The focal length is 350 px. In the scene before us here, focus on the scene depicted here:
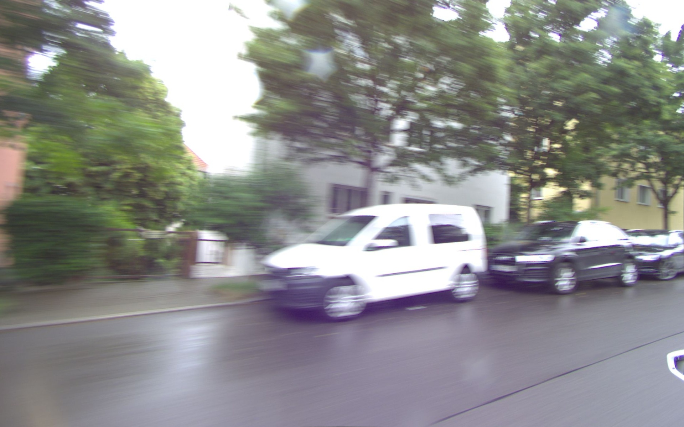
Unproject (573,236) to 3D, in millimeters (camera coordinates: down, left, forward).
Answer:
(450, -5263, 8070)

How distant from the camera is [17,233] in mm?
8193

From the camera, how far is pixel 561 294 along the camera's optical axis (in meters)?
7.62

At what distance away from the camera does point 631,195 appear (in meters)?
20.7

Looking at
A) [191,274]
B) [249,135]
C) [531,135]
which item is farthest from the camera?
[531,135]

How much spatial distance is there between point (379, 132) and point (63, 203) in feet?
26.0

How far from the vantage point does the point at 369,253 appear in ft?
18.1

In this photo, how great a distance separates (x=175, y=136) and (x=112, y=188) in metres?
13.9

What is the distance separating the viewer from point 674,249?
34.7 feet

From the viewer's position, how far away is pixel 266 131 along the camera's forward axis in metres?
9.90

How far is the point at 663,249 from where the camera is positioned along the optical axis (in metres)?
10.1

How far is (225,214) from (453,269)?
4345 millimetres

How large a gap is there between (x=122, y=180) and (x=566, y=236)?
2331 centimetres

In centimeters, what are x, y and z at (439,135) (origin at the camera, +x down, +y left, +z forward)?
(-211, -257, 949)

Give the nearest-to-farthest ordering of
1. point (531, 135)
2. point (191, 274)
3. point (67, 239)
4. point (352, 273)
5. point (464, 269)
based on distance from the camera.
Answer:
1. point (352, 273)
2. point (464, 269)
3. point (67, 239)
4. point (191, 274)
5. point (531, 135)

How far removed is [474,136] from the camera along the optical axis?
1129 centimetres

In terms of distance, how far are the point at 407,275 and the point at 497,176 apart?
12.6 meters

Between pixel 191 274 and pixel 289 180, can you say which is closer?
pixel 289 180

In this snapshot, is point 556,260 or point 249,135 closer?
point 556,260

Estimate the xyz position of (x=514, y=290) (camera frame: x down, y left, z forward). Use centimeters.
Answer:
(155, -371, 765)

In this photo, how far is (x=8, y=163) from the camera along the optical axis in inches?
563

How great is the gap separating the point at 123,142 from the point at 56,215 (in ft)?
7.77

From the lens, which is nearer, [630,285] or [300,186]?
[300,186]
